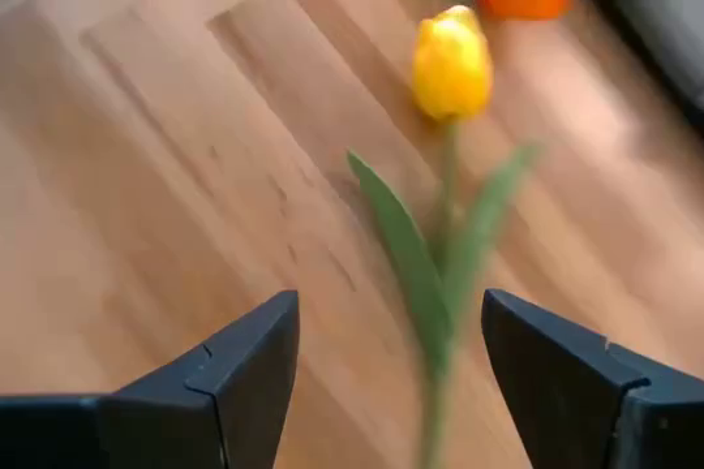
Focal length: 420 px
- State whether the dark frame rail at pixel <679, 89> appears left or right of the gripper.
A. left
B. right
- B. right
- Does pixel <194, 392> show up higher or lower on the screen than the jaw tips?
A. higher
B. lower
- B. lower
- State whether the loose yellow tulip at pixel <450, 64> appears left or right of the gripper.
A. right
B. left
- A. right
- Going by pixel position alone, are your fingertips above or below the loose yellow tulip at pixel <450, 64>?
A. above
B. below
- B. below
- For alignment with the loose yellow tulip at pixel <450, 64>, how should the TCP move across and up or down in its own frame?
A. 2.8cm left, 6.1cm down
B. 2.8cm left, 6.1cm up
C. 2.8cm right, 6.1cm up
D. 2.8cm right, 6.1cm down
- C. 2.8cm right, 6.1cm up
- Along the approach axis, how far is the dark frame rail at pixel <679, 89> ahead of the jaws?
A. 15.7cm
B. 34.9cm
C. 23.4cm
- A. 15.7cm
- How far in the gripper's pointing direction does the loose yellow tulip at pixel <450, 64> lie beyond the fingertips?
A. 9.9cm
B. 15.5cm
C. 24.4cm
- A. 9.9cm
